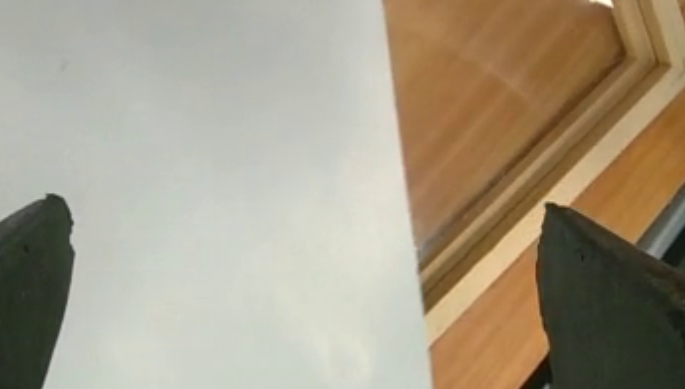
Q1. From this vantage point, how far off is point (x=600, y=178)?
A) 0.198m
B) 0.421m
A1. B)

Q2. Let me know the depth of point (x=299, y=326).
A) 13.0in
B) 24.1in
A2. A)

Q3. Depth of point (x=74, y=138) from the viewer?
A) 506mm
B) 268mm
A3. B)

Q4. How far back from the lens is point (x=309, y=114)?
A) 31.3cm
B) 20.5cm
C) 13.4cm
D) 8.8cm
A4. A)

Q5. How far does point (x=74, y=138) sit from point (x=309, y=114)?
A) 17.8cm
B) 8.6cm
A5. B)

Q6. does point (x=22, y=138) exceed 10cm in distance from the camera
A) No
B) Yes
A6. B)

